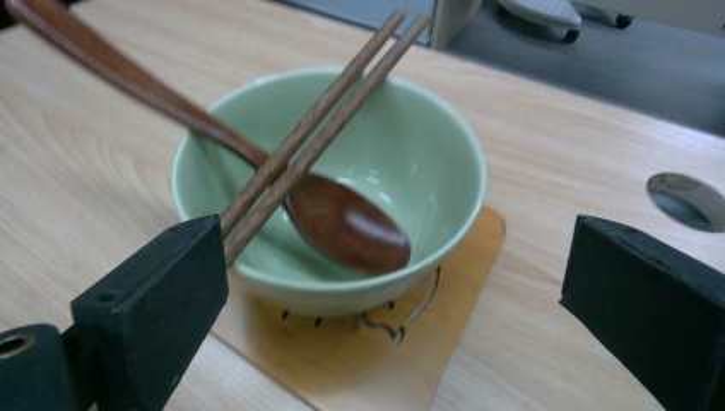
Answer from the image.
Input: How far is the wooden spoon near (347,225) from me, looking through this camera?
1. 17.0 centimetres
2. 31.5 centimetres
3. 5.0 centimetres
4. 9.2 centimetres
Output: 1
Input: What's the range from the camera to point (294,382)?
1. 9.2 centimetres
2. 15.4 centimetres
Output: 2
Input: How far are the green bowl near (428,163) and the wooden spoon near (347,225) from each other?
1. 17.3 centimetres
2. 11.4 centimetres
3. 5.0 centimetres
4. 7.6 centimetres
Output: 3
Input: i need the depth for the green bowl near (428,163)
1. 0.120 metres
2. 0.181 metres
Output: 2
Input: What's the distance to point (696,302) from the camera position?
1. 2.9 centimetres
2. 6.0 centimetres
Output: 2
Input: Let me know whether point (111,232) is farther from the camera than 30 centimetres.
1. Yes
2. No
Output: 2
